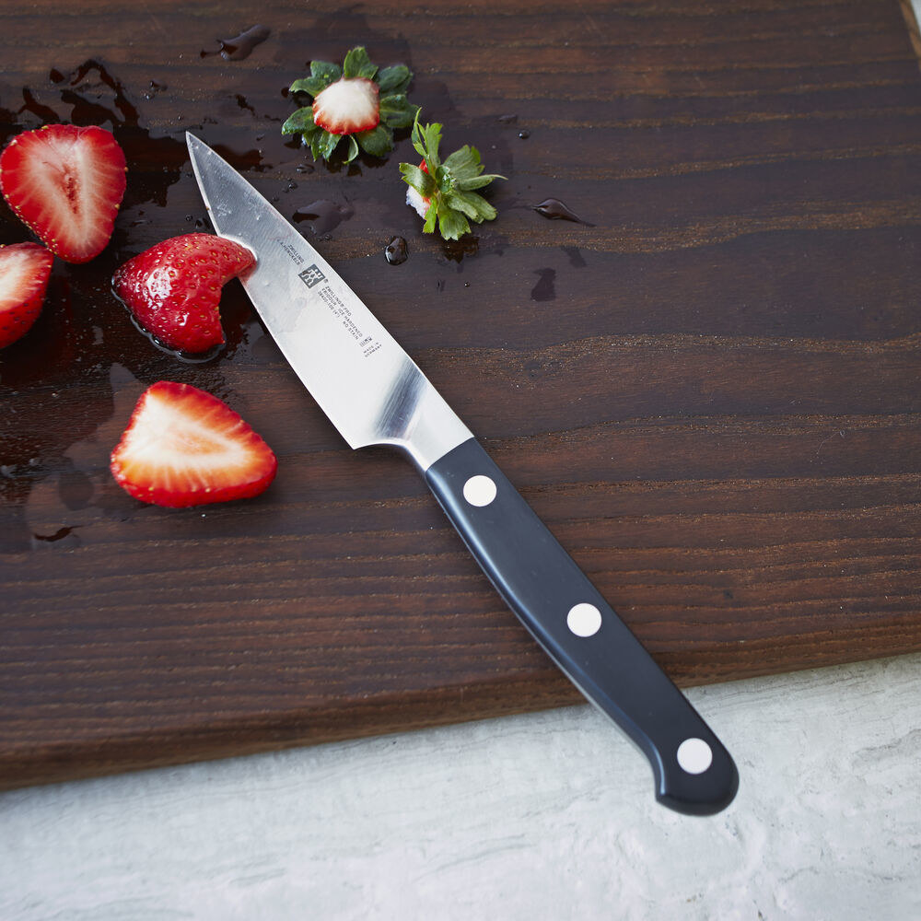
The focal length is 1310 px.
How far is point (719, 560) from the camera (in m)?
0.330
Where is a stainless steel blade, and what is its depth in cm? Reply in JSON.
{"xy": [327, 327], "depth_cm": 32.9}
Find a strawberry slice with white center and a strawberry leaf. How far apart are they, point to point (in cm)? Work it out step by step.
Strawberry slice with white center: pixel (190, 450), depth ≈ 31.2 cm
Strawberry leaf: pixel (448, 183), depth ≈ 34.2 cm
Offset across the image ≈ 9.3 cm
Depth offset = 34.2 - 31.2 = 3.0 cm
Straight-line distance = √(offset across the image² + depth offset²) = √(9.3² + 3.0²) = 9.8 cm
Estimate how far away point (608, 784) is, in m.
0.338
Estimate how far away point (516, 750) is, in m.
0.338
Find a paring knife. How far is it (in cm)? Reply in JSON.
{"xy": [462, 489], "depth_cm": 31.4}
